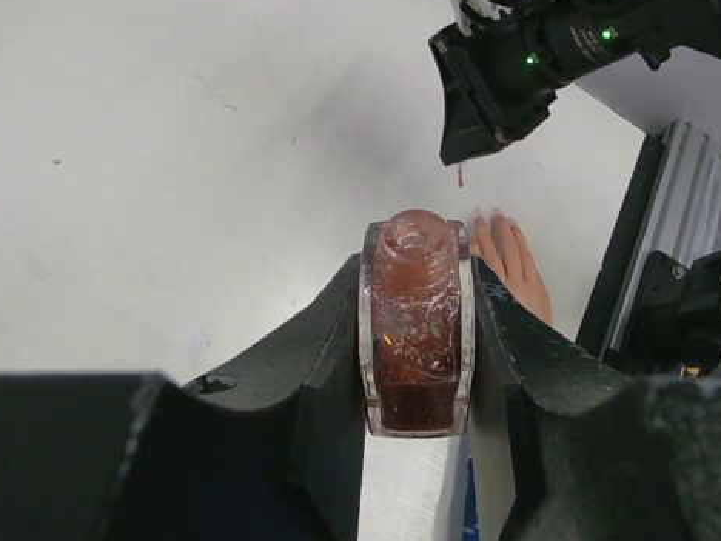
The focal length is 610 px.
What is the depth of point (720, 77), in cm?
72.7
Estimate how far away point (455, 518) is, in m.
0.503
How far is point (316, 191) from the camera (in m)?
0.576
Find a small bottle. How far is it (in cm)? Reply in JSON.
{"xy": [416, 282], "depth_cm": 11.2}
